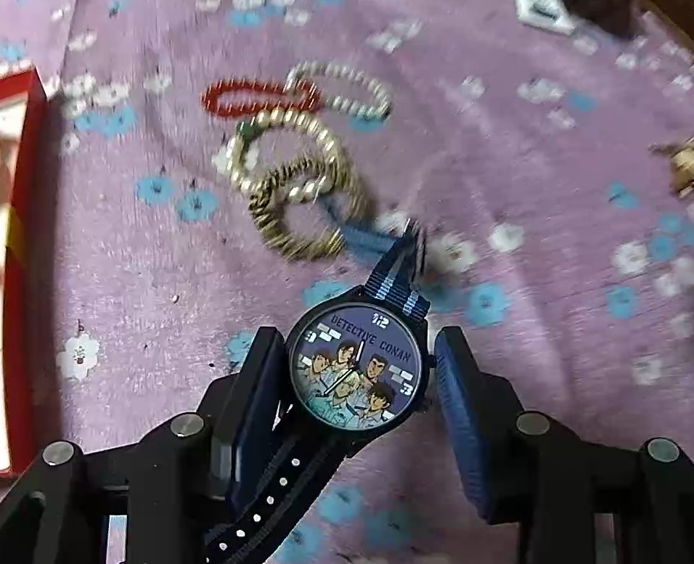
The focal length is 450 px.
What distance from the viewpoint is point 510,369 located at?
0.676 ft

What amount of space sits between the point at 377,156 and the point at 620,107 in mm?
230

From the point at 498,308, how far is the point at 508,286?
15 millimetres

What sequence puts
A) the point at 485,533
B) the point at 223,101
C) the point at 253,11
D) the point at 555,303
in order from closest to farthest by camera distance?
the point at 485,533
the point at 555,303
the point at 223,101
the point at 253,11

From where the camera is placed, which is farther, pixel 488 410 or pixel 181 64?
pixel 181 64

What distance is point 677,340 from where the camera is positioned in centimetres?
21.9

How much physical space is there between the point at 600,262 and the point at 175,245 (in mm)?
242

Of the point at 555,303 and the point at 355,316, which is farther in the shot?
the point at 555,303

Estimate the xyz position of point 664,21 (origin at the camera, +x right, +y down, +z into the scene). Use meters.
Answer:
(0.493, -0.384, 0.469)

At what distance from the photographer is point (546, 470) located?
6.6 centimetres

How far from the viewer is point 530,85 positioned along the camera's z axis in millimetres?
300

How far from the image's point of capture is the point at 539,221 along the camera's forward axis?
0.246 metres

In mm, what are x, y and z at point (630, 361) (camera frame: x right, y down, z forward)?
(158, 50, 212)

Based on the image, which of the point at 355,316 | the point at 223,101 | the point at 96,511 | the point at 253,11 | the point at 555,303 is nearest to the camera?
the point at 96,511

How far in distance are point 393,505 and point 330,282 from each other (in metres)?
0.110

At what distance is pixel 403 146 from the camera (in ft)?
0.854

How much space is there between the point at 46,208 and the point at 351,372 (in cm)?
21.9

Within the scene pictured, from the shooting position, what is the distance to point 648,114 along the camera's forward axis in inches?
12.07

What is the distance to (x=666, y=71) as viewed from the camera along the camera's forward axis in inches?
13.26

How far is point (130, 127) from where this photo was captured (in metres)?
0.250

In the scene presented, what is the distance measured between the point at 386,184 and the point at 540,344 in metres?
0.122

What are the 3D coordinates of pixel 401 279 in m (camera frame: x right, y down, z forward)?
(0.016, -0.001, 0.134)

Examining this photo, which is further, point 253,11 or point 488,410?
point 253,11
